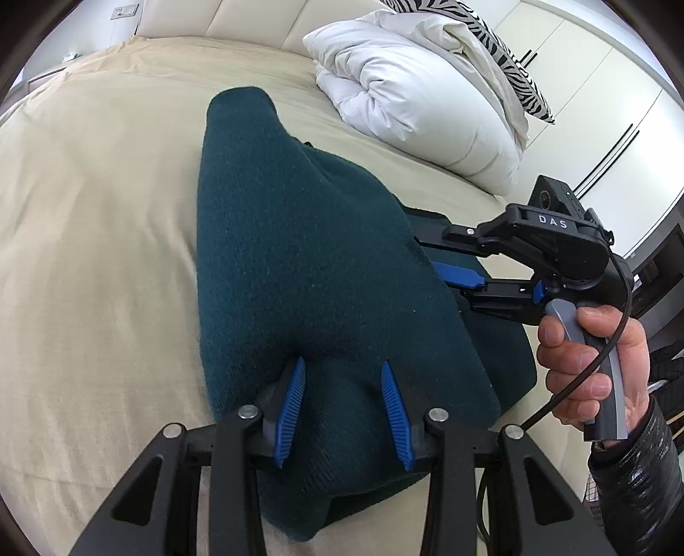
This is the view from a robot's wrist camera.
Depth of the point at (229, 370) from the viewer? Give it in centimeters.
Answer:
9.5
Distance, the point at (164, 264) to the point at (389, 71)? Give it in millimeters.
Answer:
451
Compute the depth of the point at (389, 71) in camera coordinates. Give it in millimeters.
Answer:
319
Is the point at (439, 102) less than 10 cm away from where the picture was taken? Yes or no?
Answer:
No
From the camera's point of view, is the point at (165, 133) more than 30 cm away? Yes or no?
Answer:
No
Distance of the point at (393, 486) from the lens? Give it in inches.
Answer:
4.1
